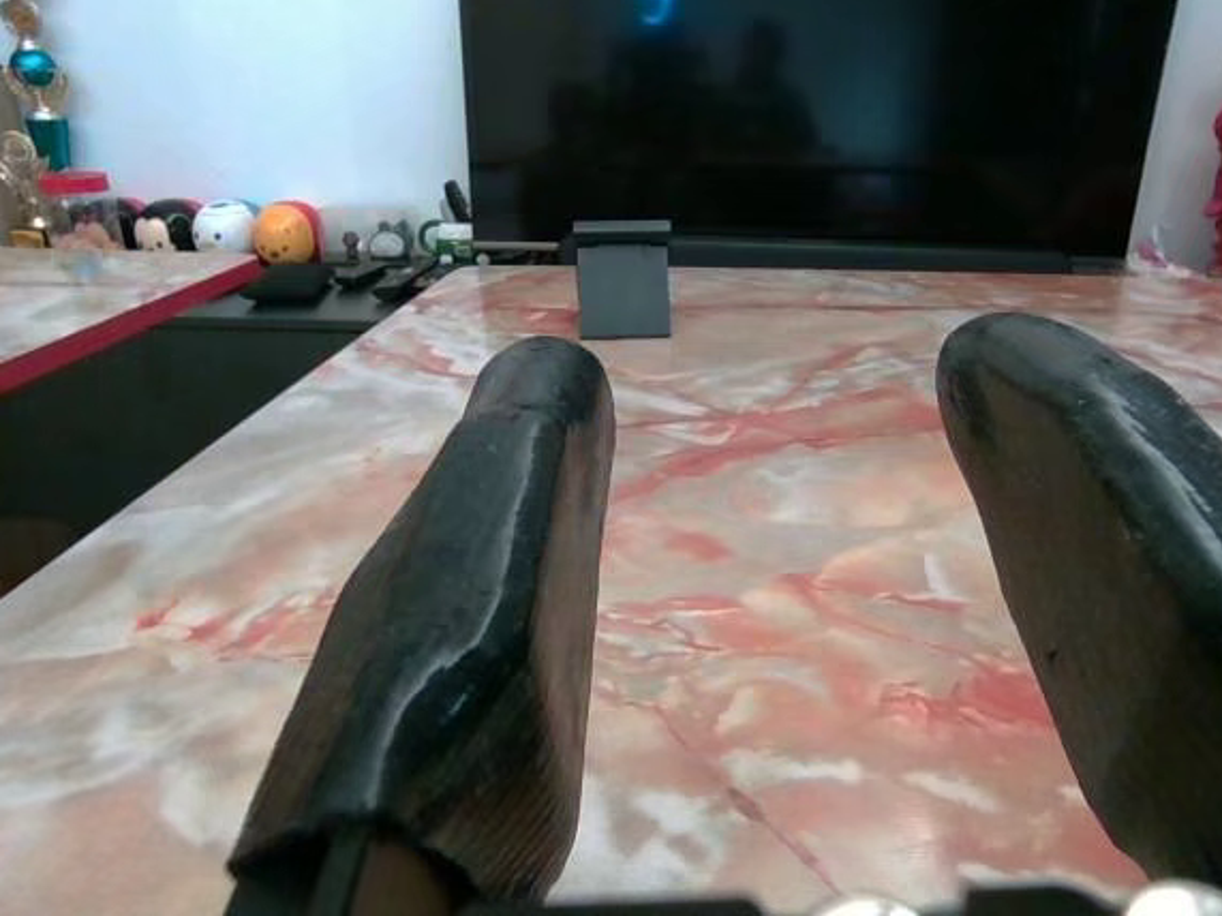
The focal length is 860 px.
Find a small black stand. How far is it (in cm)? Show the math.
Position in the image: (623, 275)
Edges: (577, 281), (669, 278)
Apparent span = sqrt((669 - 577)^2 + (281 - 278)^2) = 92 px
True span ≈ 6.6 cm
Distance from the camera = focal length * true span / apparent span = 860 * 6.6 / 92 = 61.7 cm
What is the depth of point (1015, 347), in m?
0.087
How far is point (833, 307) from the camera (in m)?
0.703
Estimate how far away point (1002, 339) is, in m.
0.089
